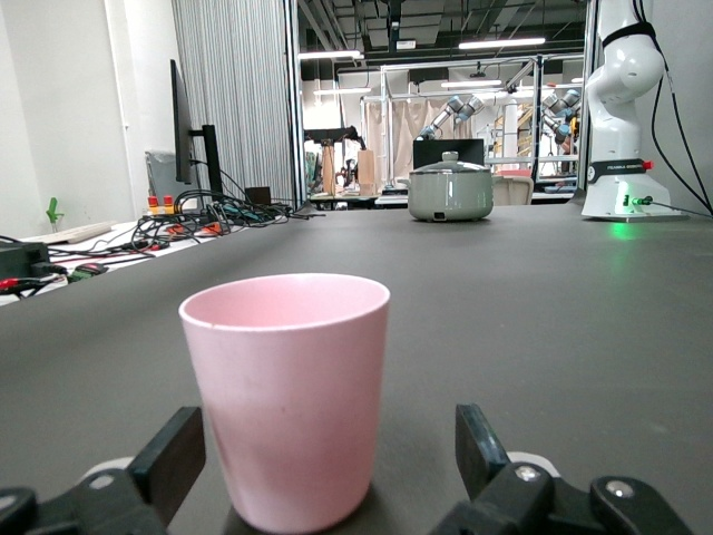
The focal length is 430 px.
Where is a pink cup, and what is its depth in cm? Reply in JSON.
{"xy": [285, 348], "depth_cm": 12.6}
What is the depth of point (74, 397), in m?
0.259
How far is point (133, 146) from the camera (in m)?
2.529
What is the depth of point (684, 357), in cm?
27.8
